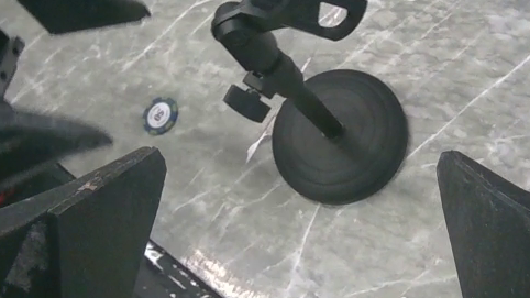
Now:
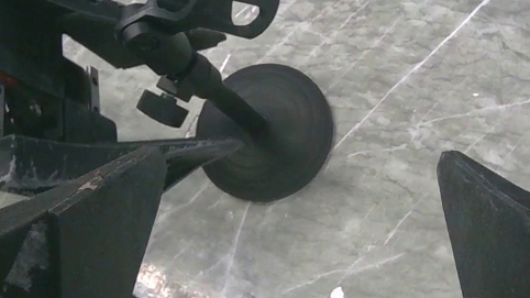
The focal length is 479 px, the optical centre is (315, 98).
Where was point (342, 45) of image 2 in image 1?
[422, 55]
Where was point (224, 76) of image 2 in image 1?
[305, 78]
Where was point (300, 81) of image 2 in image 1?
[378, 89]
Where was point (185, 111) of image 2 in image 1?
[267, 108]
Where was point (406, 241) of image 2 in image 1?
hidden
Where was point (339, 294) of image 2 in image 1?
out of view
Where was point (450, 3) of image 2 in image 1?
out of view
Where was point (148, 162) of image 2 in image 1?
on the gripper
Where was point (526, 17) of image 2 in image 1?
out of view
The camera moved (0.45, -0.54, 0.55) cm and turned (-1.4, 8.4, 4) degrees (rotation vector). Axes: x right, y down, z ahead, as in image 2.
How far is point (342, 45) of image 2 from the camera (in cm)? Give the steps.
In image 1: (422, 55)
Lens distortion: small
Without the rotation = (422, 55) rotated by (1.4, -8.4, -4) degrees = (347, 39)
Shift in y = 39 − 45 = -6 px, too small to triangulate
Estimated depth ≈ 41.0 cm
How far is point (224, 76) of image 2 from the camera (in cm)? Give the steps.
In image 1: (305, 78)
Lens distortion: small
Without the rotation = (305, 78) rotated by (1.4, -8.4, -4) degrees = (232, 69)
Shift in x = 232 − 224 = 8 px, too small to triangulate
Estimated depth ≈ 42.6 cm
